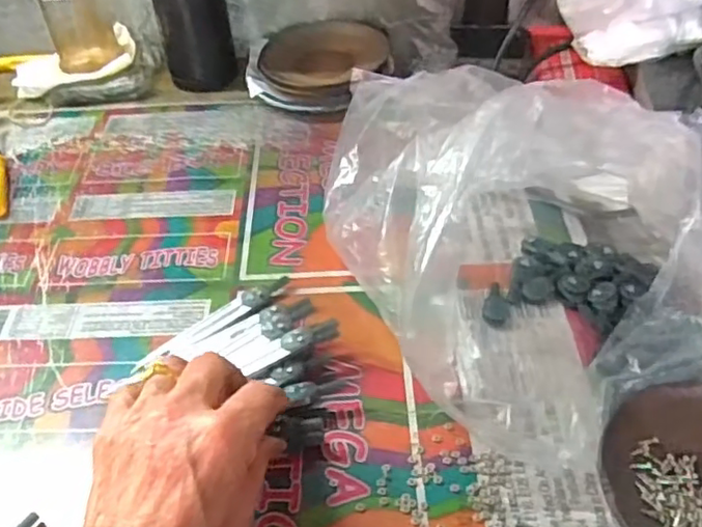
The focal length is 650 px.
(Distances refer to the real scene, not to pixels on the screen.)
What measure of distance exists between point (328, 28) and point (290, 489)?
47.0 cm

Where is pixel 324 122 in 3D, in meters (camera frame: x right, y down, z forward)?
(-0.023, -0.120, 0.560)

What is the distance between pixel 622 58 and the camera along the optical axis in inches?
22.02

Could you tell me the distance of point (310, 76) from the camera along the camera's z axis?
0.60 metres

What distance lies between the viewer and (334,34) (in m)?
0.64

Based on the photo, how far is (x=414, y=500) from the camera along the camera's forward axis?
1.055ft

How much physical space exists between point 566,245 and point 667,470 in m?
0.16

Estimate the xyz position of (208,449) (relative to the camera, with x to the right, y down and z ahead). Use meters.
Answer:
(-0.056, 0.073, 0.248)

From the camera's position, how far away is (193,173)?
52.4 cm

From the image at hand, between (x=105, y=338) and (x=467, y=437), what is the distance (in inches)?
9.11

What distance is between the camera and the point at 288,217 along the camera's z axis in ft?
1.57

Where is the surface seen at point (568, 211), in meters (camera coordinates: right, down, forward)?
(0.156, -0.037, 0.473)

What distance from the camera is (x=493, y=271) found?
0.44 m

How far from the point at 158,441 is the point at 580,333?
260mm

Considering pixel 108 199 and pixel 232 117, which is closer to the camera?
pixel 108 199

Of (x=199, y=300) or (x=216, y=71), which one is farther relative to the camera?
(x=216, y=71)

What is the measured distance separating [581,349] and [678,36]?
323 millimetres

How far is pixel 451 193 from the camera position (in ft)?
1.07

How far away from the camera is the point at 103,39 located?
0.61 m

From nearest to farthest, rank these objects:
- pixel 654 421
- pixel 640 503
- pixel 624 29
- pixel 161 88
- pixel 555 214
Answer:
1. pixel 640 503
2. pixel 654 421
3. pixel 555 214
4. pixel 624 29
5. pixel 161 88

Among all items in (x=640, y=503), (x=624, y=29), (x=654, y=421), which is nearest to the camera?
(x=640, y=503)

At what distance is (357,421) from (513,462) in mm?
85

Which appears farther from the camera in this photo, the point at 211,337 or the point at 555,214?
the point at 555,214
